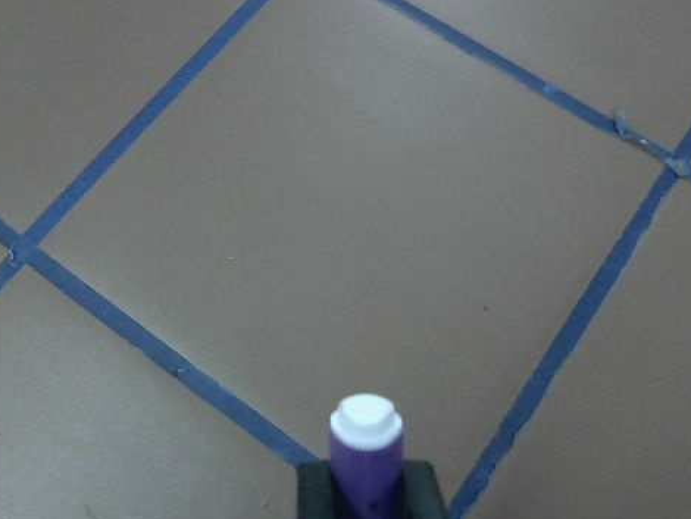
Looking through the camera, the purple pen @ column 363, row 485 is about 141 millimetres away.
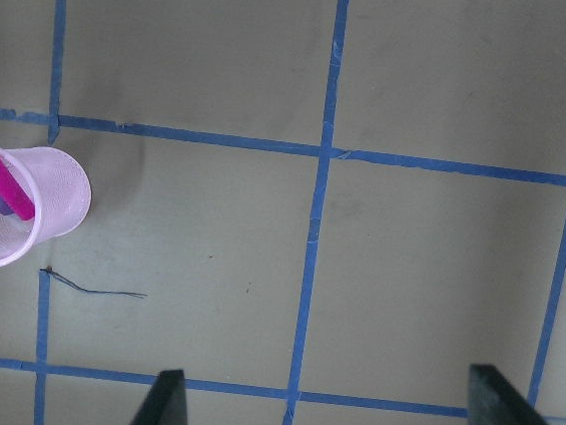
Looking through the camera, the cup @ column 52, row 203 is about 352 millimetres away.
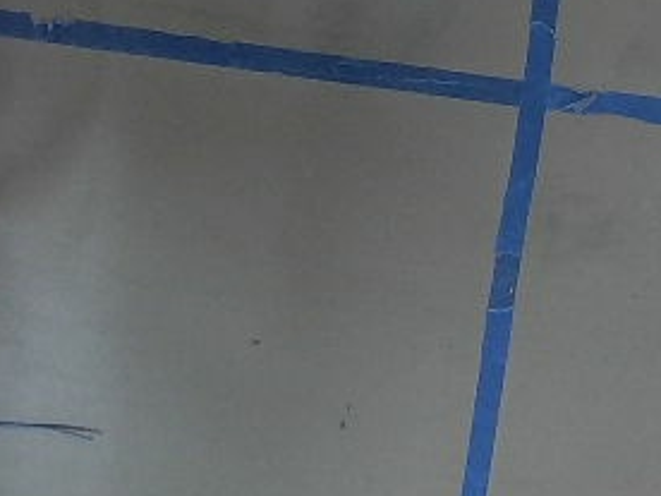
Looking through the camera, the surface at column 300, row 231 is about 438 millimetres away.
